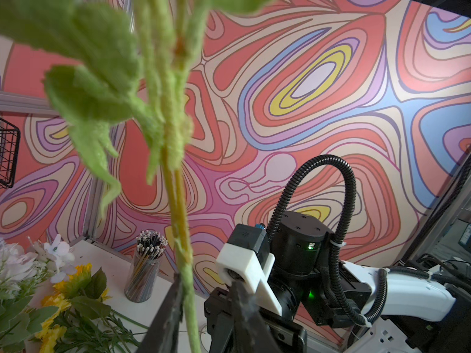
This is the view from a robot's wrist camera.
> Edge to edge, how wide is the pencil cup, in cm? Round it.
Approx. 8cm
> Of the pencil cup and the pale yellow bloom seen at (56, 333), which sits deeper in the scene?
The pencil cup
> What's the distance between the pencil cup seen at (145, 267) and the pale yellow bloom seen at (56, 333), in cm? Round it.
Approx. 22cm
